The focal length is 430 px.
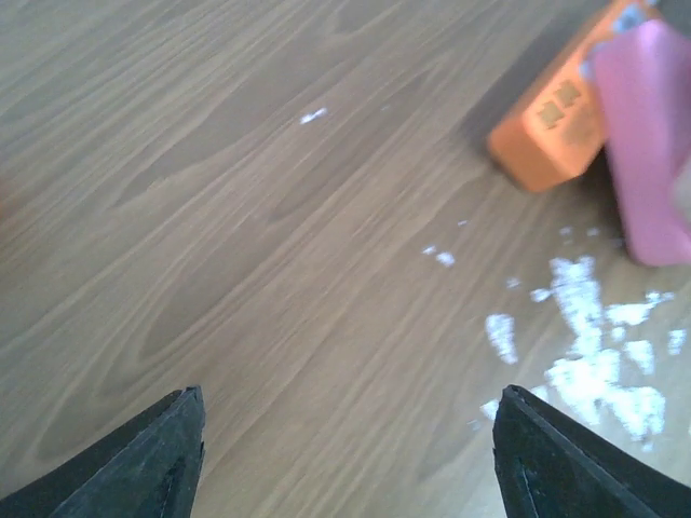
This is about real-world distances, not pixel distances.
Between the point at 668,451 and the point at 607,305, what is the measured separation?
0.078 meters

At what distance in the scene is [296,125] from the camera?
0.268 metres

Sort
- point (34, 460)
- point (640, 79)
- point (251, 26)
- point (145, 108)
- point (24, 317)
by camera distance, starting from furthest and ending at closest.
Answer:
point (251, 26) → point (145, 108) → point (640, 79) → point (24, 317) → point (34, 460)

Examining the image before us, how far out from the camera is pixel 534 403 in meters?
0.083

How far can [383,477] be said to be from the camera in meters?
0.199

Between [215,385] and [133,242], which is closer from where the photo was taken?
[215,385]

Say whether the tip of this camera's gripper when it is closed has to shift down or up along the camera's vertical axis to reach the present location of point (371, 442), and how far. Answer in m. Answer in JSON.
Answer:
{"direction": "down", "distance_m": 0.053}

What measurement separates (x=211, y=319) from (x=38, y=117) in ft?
0.551

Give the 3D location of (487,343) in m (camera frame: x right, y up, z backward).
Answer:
(0.077, -0.043, -0.227)

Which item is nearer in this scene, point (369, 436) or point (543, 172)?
point (369, 436)

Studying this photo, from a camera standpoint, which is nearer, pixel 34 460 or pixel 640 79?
pixel 34 460

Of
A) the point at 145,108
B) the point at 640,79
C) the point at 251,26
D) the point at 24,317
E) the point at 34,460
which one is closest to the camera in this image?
the point at 34,460

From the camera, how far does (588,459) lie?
0.208ft

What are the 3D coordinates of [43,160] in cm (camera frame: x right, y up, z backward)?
(-17.3, 6.0, -24.2)

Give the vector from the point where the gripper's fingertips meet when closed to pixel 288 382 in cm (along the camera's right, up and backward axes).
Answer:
(-2.8, -2.5, -11.5)

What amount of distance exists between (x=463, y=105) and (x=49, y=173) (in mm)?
261

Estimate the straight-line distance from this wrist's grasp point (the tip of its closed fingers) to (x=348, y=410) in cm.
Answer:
11.9

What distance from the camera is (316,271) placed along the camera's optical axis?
23.3 centimetres

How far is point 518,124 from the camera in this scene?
0.773ft

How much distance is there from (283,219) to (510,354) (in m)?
0.145

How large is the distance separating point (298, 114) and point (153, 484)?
0.235 m

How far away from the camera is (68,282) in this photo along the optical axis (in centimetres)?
21.8

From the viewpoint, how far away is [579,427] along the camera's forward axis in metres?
0.072

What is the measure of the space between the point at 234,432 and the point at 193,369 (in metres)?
0.036

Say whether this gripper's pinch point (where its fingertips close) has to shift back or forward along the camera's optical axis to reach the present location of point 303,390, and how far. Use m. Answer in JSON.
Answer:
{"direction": "forward", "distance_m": 0.115}

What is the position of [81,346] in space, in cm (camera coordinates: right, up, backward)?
(-12.9, -4.1, -20.7)

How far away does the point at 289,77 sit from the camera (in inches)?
11.08
